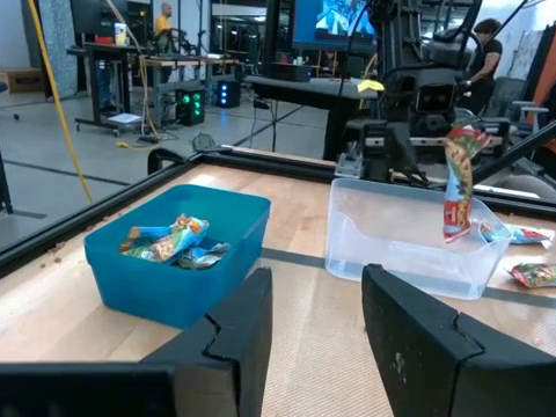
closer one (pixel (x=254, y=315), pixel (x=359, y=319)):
Pixel (x=254, y=315)
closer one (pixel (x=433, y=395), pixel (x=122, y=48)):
Pixel (x=433, y=395)
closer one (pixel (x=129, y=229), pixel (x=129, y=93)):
Pixel (x=129, y=229)
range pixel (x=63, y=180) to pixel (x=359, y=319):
299.3 centimetres
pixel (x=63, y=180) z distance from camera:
281.0 centimetres
